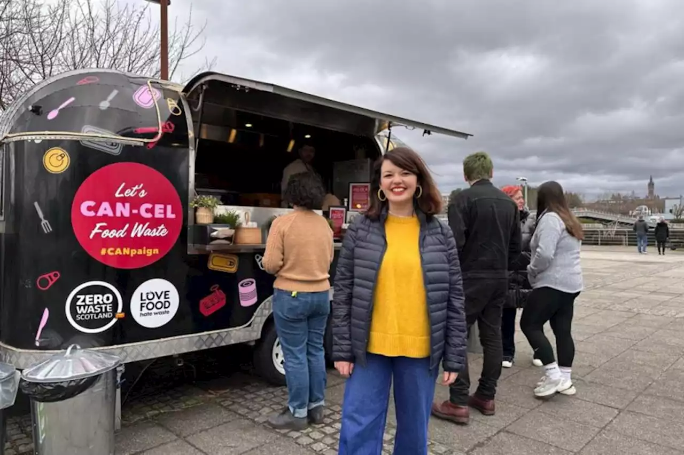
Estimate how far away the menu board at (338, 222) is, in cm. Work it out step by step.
Opposite edges: (337, 206), (337, 237)
Physical size ≈ 36.0 cm
Size in pixels = 237 − 206 = 31 px
Focal length ≈ 500 px
Distance = focal length × physical size ÷ size in pixels = 500 × 36.0 ÷ 31 = 580.6 cm
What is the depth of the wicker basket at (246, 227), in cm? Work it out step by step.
Opposite edges: (247, 211), (247, 245)
Physical size ≈ 28.9 cm
Size in pixels = 245 − 211 = 34 px
Distance = focal length × physical size ÷ size in pixels = 500 × 28.9 ÷ 34 = 425.0 cm
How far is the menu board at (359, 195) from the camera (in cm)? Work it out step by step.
Opposite edges: (359, 182), (359, 211)
Physical size ≈ 38.6 cm
Size in pixels = 211 − 182 = 29 px
Distance = focal length × physical size ÷ size in pixels = 500 × 38.6 ÷ 29 = 665.5 cm
